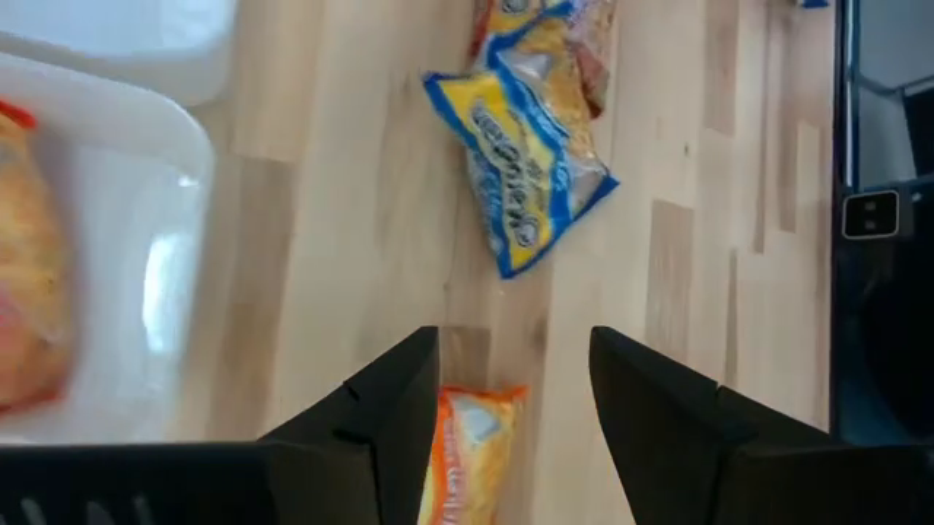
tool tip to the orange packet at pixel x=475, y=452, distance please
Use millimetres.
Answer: Roughly 178 millimetres.
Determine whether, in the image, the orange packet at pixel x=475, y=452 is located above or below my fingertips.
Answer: Below.
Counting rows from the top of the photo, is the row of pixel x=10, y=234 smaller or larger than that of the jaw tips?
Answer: Smaller.
